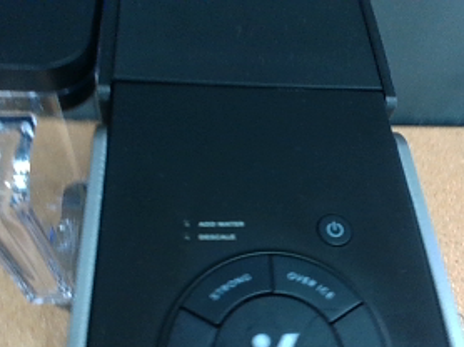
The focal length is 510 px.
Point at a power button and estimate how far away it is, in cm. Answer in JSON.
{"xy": [332, 229], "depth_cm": 17.3}
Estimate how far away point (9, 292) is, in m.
0.450
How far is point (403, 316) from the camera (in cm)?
16.1
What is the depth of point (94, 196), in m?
0.169
